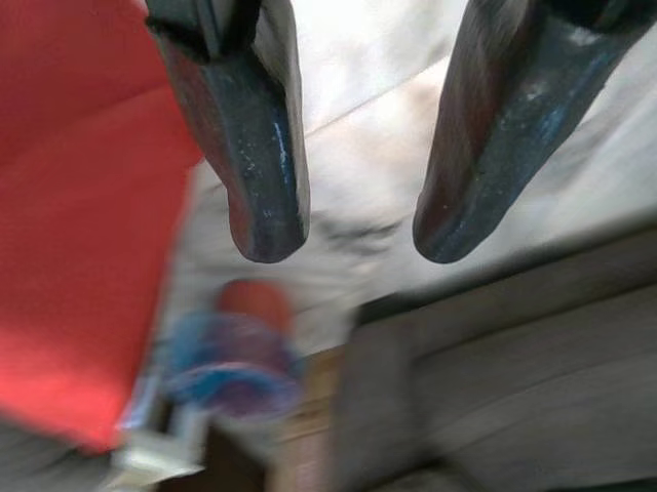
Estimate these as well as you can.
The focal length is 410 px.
Work out how far pixel (609, 113) is from the camera's viewpoint. Measure in cm.
=> Approximately 71.1 cm.
Camera-to-pixel (73, 402) range? Measure in cm.
=> Maybe 38.0 cm.
What distance is pixel (142, 113) from the camera at? Measure in cm.
=> 50.0 cm or so.
Along the viewing direction, how far away is pixel (492, 188)? Measure in cm.
=> 6.6 cm.
Range to pixel (585, 226)? Measure in cm.
=> Somewhere near 88.5 cm.
What's the length of the vector from pixel (492, 188) to pixel (590, 450)? Measure in cm.
=> Roughly 92.0 cm.
What depth does the camera see pixel (215, 109) at? Measure in cm.
=> Pixel (215, 109) sits about 5.3 cm away.
